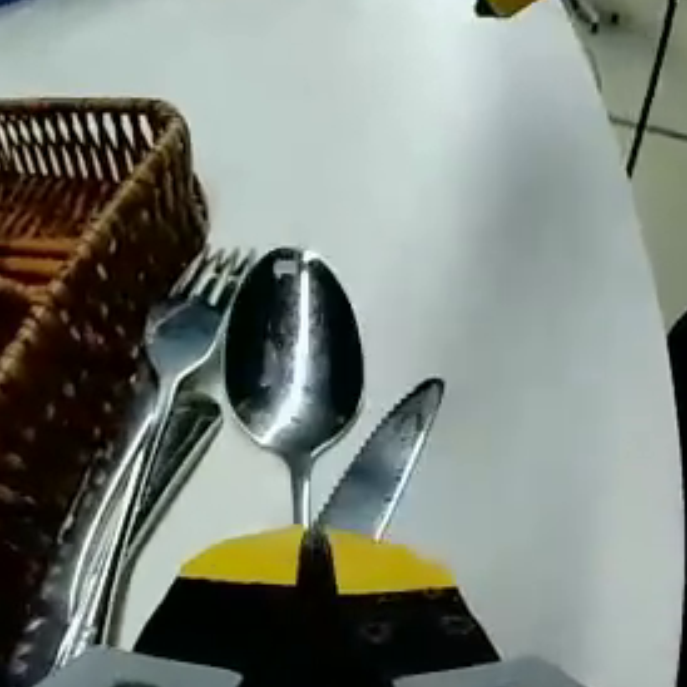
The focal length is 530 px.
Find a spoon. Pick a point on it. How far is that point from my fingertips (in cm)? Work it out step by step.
Where the fingertips would meet: pixel (311, 477), depth ≈ 12.4 cm
Spoon: pixel (294, 349), depth ≈ 14.6 cm
Ahead = object depth − fingertip depth = 14.6 − 12.4 = 2.2 cm
Right of the fingertips ≈ -0.5 cm
Down from the fingertips ≈ -2.9 cm
Straight-line distance = √(ahead² + right² + down²) = √(2.2² + (-0.5)² + (-2.9)²) = 3.7 cm
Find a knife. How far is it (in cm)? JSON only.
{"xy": [359, 505], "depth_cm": 13.8}
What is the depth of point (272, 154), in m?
0.257
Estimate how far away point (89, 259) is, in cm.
14.2
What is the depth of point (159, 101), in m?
0.195
